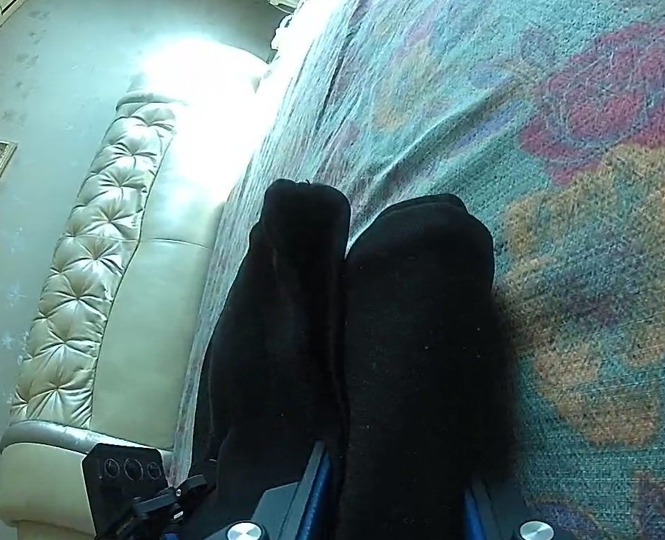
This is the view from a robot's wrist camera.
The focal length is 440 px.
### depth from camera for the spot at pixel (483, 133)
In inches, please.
Close to 6.4 in.

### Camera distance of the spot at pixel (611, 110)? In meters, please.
I'd say 0.103 m.

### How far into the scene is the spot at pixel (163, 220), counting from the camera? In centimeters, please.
Around 136.7 cm.

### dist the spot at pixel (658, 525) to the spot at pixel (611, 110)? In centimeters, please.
I'd say 10.9 cm.

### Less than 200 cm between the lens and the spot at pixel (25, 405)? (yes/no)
Yes

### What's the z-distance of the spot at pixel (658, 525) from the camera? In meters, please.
The camera is 0.058 m from the spot at pixel (658, 525).

